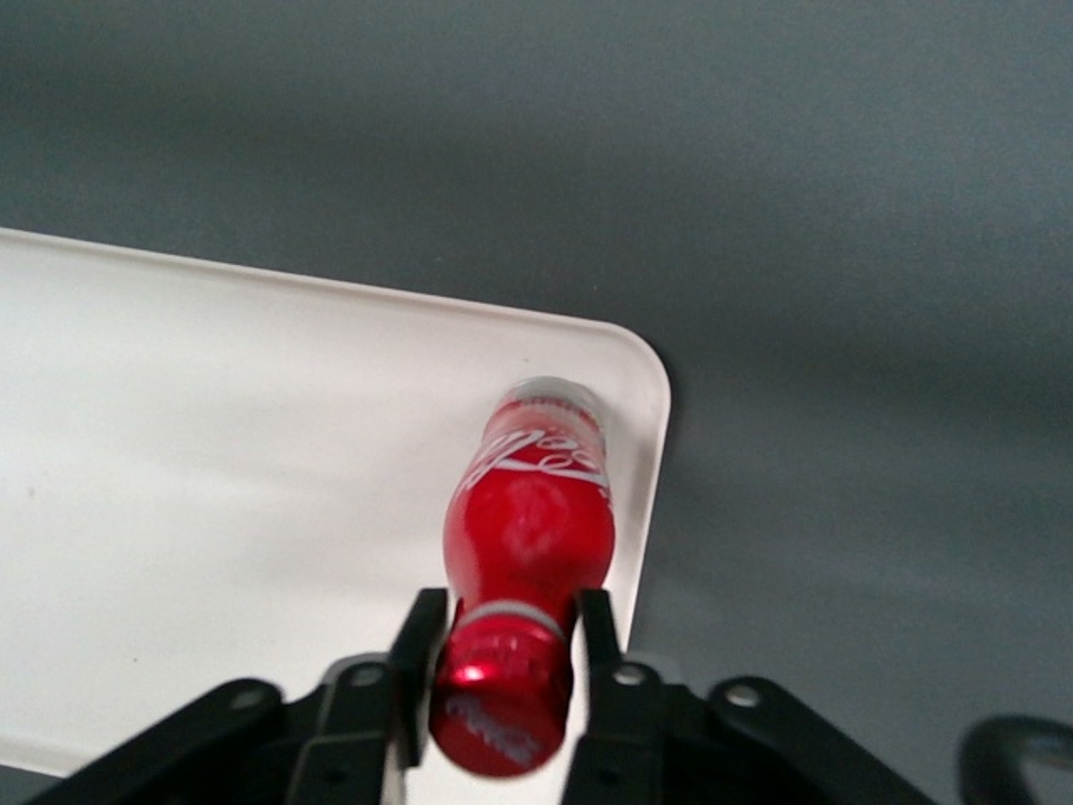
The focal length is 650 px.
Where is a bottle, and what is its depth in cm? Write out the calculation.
Pixel: (530, 524)
Edge pixels: (446, 571), (601, 583)
Size in pixels = sqrt((601 - 446)^2 + (583 - 571)^2) = 155 px
Actual size: about 4.0 cm
Depth = focal length * actual size / size in pixels = 650 * 4.0 / 155 = 16.8 cm
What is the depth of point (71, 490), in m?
0.325
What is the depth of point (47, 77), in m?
0.313
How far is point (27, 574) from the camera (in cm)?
32.9
